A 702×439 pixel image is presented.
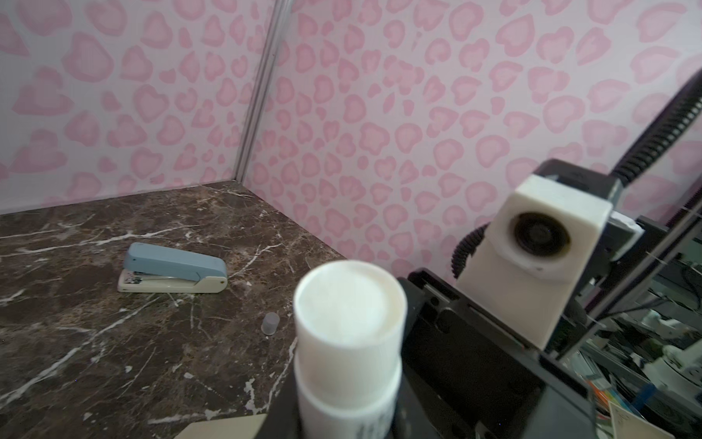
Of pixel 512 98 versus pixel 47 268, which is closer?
pixel 47 268

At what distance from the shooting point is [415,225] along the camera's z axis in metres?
0.736

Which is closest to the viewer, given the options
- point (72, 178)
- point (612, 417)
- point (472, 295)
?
point (472, 295)

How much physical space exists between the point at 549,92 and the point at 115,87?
888 mm

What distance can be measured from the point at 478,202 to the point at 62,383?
0.779m

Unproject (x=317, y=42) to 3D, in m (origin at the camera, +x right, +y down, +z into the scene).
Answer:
(-0.095, -0.462, 0.717)

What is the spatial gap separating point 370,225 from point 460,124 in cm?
34.6

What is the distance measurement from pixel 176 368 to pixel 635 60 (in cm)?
93.5

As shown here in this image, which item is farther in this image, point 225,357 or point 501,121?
point 501,121

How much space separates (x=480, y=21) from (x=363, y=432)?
760 mm

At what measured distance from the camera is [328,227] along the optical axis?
0.831 m

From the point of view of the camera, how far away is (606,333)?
1015mm

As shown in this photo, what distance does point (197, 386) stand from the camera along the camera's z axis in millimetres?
333

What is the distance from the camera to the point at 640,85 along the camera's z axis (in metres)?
0.525

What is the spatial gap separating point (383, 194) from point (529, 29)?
466mm

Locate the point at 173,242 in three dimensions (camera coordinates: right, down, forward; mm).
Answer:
(-355, 43, 511)

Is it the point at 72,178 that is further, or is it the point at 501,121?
the point at 501,121

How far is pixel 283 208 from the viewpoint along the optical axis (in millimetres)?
872

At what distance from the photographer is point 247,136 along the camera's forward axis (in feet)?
2.707

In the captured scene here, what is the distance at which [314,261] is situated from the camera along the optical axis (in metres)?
0.672

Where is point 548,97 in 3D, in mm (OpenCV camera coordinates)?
(432, -250, 578)

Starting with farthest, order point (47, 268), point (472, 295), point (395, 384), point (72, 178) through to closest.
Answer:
point (72, 178), point (47, 268), point (472, 295), point (395, 384)

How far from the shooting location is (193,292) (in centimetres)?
43.8
